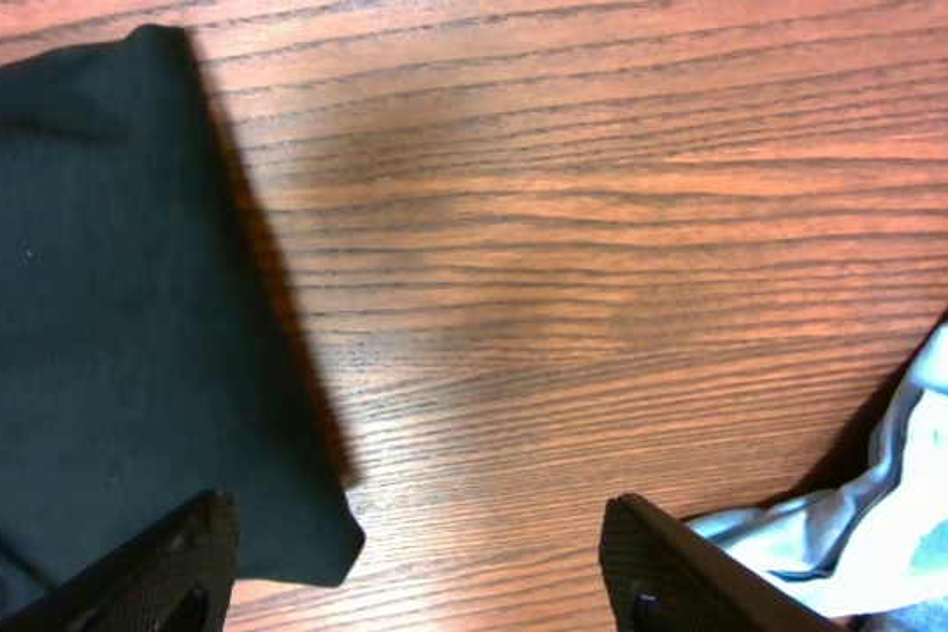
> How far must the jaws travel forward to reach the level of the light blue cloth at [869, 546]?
8.7 centimeters
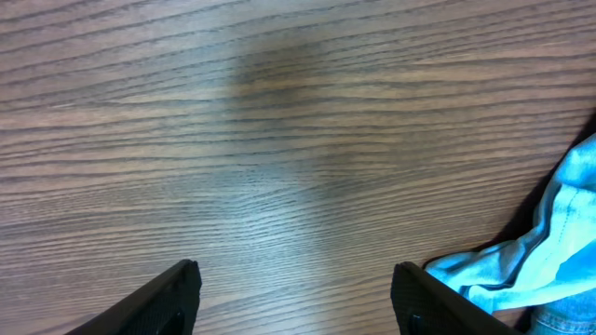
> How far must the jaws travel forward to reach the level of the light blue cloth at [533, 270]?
9.0 centimeters
